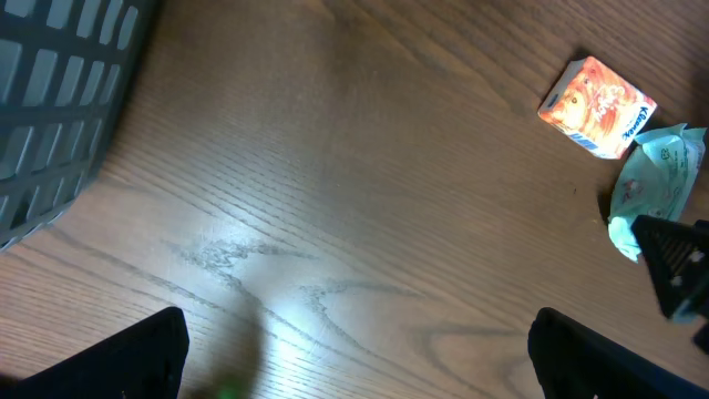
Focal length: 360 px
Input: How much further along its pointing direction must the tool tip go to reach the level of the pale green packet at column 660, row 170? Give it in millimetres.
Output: 211
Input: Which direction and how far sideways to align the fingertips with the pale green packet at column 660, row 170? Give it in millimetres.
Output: 256 to the right
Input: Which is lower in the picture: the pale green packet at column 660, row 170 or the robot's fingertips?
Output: the robot's fingertips
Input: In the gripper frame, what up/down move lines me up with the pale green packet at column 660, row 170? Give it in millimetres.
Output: 37 down
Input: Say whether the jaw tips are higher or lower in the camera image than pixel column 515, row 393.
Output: higher
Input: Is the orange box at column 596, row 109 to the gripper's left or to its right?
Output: right
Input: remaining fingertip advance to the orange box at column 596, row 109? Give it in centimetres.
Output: 21.3
